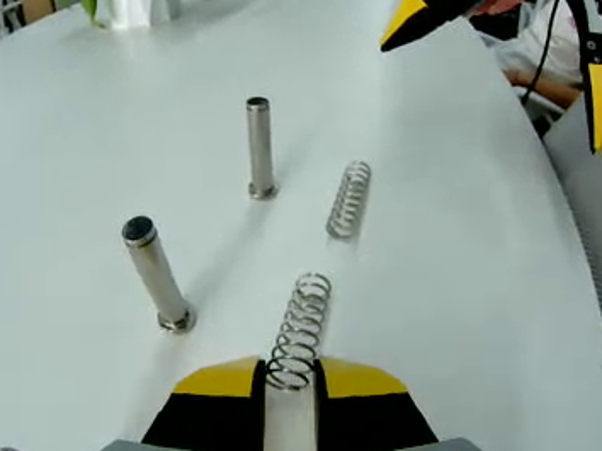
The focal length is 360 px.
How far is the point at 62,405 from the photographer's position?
112mm

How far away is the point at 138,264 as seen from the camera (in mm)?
111

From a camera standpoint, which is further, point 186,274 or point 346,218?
point 346,218

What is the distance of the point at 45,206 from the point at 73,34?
21.89 inches

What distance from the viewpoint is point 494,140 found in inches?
10.35

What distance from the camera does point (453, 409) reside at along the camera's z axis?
0.401ft

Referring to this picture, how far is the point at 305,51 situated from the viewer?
0.384 meters

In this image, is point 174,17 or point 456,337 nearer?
point 456,337

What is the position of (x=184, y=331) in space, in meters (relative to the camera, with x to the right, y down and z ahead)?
(-0.049, 0.046, 0.145)

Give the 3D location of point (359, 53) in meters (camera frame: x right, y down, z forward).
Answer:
(0.072, -0.201, 0.387)

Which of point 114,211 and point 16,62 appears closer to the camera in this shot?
point 114,211

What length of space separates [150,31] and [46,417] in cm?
55.1

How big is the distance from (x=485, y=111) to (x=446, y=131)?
0.075 meters

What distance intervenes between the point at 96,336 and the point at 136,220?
2.78 inches

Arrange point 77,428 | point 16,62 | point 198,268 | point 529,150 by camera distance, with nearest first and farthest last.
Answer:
point 77,428, point 198,268, point 529,150, point 16,62

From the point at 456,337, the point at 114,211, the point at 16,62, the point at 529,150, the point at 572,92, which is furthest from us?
the point at 572,92

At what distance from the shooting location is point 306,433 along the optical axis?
0.117 metres

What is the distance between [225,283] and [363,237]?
0.243 feet

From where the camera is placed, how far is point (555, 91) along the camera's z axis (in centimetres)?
74.0

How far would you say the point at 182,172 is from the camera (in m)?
0.219

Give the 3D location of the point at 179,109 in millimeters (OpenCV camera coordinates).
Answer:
(-102, -97, 279)

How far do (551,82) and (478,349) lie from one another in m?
0.962

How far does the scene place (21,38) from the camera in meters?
0.594
